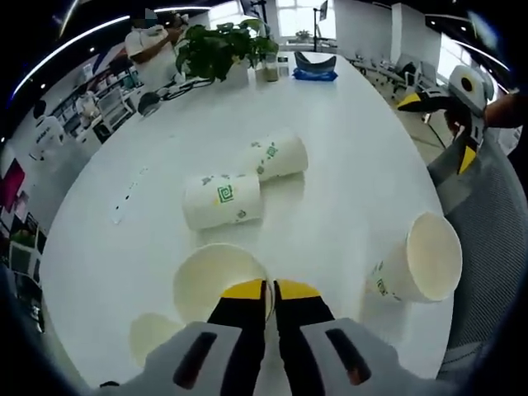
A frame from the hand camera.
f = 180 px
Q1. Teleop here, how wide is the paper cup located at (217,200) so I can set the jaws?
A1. ~5.4 cm

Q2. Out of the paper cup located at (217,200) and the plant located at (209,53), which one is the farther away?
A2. the plant

